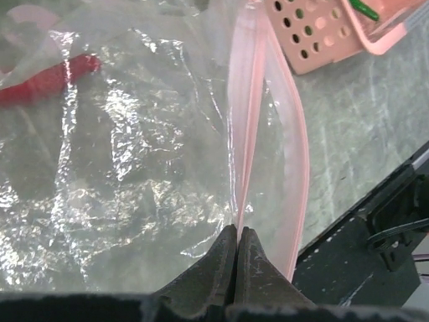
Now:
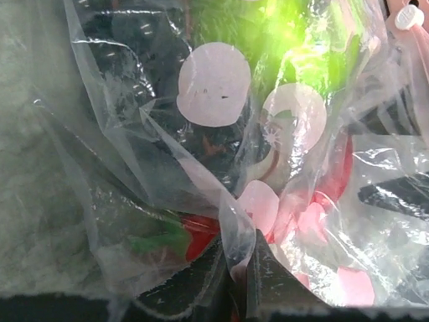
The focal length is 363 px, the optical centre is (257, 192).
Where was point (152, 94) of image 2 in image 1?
out of view
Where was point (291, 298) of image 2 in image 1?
on the gripper
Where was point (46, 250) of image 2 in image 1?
out of view
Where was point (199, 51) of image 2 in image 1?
out of view
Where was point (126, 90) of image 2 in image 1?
out of view
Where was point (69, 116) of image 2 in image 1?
out of view
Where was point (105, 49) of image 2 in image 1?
out of view
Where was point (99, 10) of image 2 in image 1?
out of view
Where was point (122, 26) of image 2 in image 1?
out of view
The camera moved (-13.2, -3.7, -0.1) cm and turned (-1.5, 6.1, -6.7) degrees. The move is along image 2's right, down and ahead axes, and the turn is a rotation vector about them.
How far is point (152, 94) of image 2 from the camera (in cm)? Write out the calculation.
Match in image 1: out of view, so can't triangulate
Depth ≈ 12.6 cm
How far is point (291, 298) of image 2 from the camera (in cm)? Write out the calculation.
Match in image 1: it moves with the camera, so can't triangulate
Depth ≈ 7.9 cm
